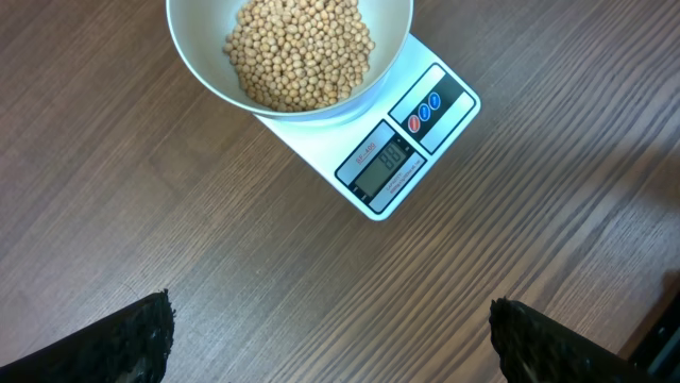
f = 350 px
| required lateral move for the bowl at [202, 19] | Left |
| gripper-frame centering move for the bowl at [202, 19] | 10.5 cm left and 7.6 cm up |
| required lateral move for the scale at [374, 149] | Right |
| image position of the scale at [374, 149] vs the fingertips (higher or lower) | Higher |
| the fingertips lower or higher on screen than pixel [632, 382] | Higher |
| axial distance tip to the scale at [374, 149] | 22.1 cm |
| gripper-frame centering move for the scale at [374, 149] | 3.0 cm right and 2.8 cm down |
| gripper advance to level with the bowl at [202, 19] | 22.1 cm |
